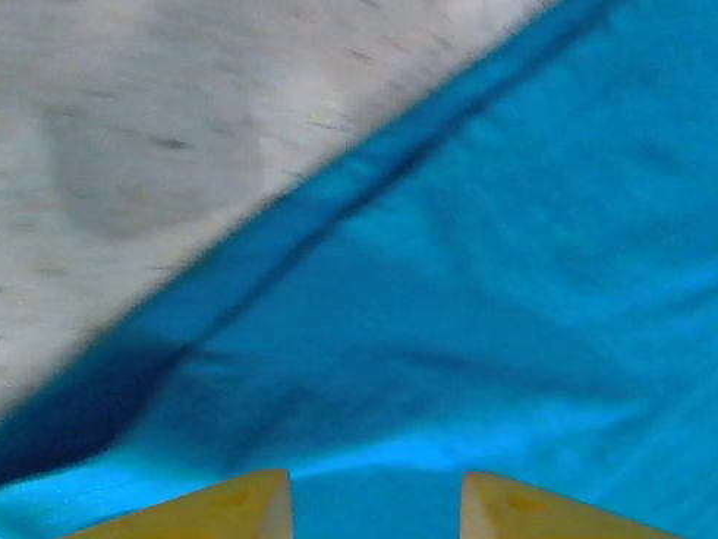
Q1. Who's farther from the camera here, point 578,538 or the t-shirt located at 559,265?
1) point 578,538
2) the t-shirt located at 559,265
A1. 2)

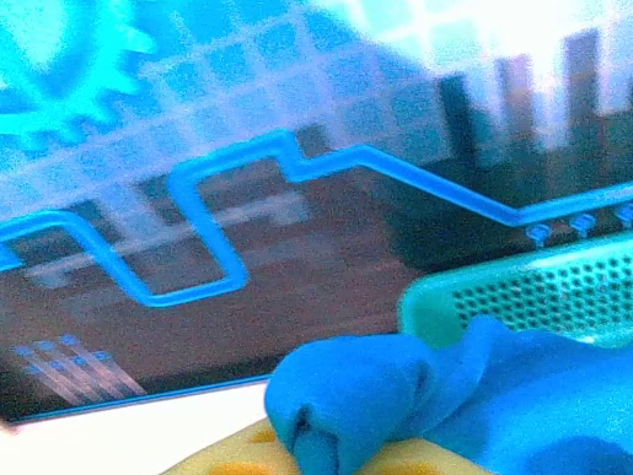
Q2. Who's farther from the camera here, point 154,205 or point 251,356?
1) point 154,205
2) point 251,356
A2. 2)

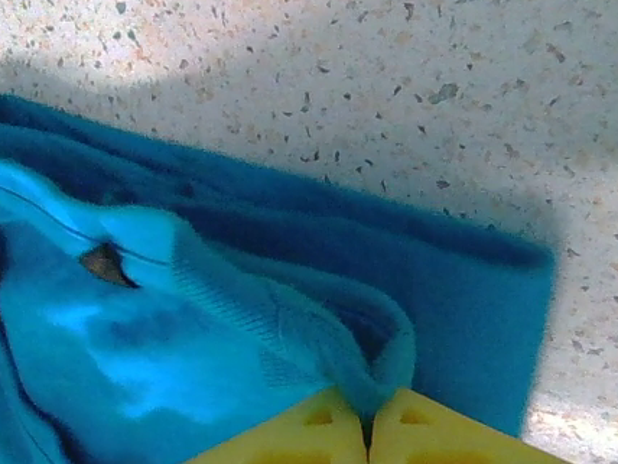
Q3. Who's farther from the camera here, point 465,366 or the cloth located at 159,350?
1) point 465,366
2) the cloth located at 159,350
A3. 2)

